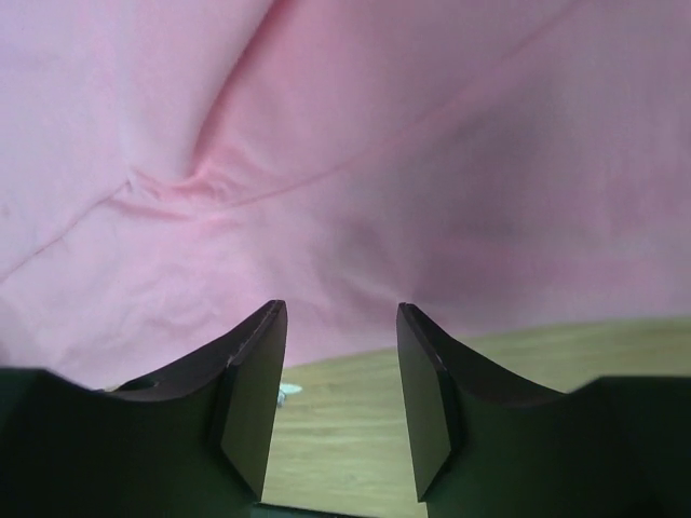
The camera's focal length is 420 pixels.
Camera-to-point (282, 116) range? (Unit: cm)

15.4

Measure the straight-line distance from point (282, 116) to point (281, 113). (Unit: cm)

0.1

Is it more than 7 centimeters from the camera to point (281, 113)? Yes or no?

Yes.

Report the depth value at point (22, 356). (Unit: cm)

39.9

